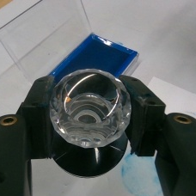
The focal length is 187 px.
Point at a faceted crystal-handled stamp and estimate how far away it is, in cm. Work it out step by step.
Position in the image: (89, 110)
Edge pixels: (90, 69), (90, 147)
Span in pixels = 147 - 69 = 78 px
Real span: about 3.9 cm
Distance from the camera = focal length * real span / span in pixels = 187 * 3.9 / 78 = 9.3 cm
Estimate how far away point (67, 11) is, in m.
0.27
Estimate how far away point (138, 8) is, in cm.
36.3
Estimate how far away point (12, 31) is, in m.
0.22
